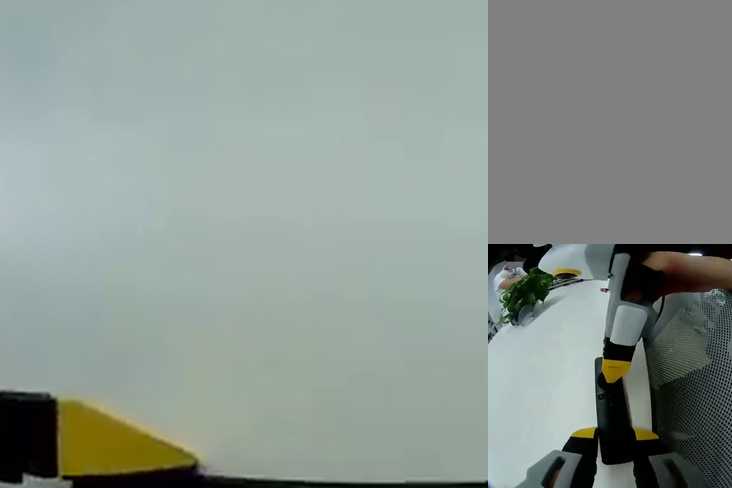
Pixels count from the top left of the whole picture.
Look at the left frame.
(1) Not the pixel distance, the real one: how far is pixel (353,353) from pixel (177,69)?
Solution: Approx. 15.6 cm
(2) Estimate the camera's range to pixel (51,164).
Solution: Approx. 26.4 cm
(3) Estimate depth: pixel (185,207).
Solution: Approx. 20.1 cm
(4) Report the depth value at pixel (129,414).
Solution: Approx. 18.3 cm
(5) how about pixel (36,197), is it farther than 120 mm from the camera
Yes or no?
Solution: Yes
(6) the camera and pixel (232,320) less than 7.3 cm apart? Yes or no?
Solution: No
